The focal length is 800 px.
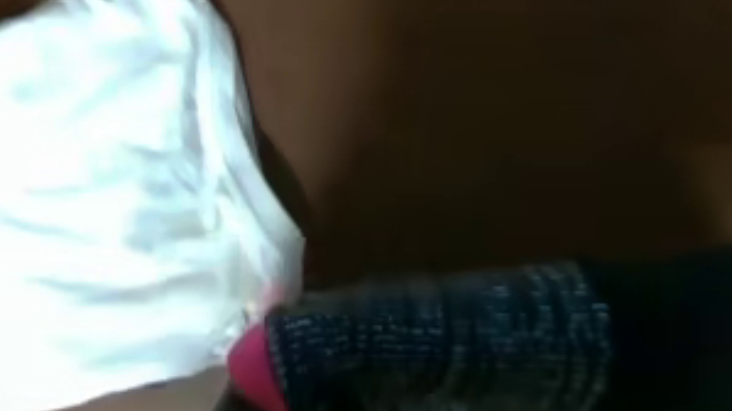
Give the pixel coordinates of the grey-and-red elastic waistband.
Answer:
(444, 338)

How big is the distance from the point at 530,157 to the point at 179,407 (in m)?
0.26

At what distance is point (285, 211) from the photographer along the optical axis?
453 mm

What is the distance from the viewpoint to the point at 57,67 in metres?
0.41

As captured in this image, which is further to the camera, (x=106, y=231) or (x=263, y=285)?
(x=263, y=285)

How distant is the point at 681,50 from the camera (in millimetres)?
492

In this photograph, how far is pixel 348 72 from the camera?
1.598ft

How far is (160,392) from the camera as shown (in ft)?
1.55

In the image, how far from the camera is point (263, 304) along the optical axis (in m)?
0.44

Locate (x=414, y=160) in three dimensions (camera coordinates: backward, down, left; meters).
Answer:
(-0.484, -0.028, -0.028)

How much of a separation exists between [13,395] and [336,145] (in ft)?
0.74

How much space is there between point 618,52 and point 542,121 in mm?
63

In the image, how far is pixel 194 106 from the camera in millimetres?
443

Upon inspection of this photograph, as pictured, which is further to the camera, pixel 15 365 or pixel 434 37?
pixel 434 37

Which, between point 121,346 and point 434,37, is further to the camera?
point 434,37

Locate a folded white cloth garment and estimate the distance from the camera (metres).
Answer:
(77, 189), 0.406 metres

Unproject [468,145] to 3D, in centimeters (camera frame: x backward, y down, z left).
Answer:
(-48.6, -3.7, -6.0)

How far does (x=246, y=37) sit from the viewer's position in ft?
1.60

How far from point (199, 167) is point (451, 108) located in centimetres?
15.7
